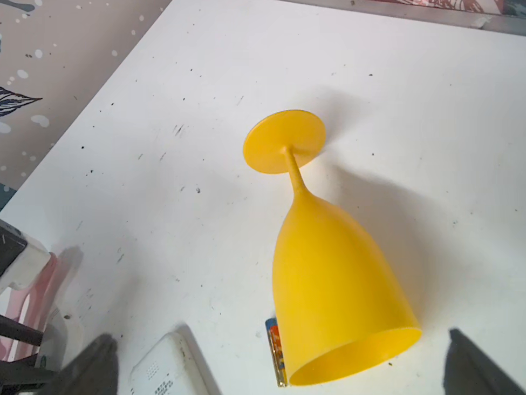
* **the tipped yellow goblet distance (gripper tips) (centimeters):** 12
